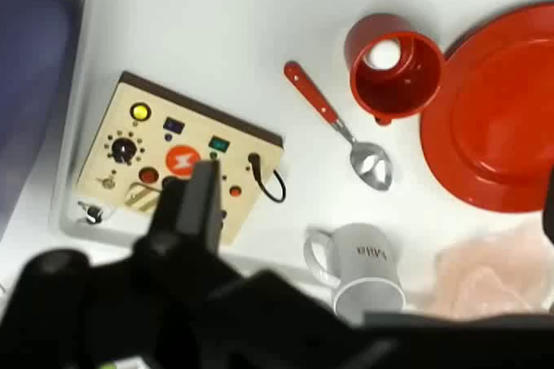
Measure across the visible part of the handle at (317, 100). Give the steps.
True size ≈ 8.7 cm
Opposite edges: (287, 63), (335, 122)
Size in pixels = √((335 - 287)² + (122 - 63)²) = 76 px
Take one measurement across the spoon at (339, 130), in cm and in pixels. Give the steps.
True size ≈ 18.0 cm
Opposite edges: (286, 76), (391, 184)
Size in pixels = √((391 - 286)² + (184 - 76)²) = 151 px
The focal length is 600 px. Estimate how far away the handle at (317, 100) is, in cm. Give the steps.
Depth = focal length × true size / size in pixels = 600 × 8.7 / 76 = 68.7 cm
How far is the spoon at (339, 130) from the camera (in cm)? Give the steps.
Depth = focal length × true size / size in pixels = 600 × 18.0 / 151 = 71.5 cm
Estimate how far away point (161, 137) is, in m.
0.658
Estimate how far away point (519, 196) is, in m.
0.717
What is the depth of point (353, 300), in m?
0.722
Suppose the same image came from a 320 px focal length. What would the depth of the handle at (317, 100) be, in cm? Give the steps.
Depth = focal length × true size / size in pixels = 320 × 8.7 / 76 = 36.6 cm
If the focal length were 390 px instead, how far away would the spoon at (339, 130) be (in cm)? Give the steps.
Depth = focal length × true size / size in pixels = 390 × 18.0 / 151 = 46.5 cm
